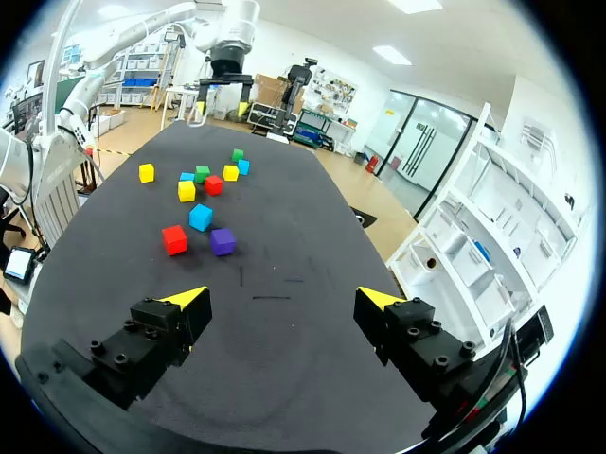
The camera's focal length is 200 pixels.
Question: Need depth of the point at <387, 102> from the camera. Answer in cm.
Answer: 399.8 cm.

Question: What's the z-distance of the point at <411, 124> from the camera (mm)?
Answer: 3378 mm.

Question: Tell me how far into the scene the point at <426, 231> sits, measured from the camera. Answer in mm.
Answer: 1252 mm.

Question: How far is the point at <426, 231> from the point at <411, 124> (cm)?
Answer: 341.6 cm.

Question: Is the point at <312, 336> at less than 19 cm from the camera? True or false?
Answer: False.

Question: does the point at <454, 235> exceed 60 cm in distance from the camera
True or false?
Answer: True.

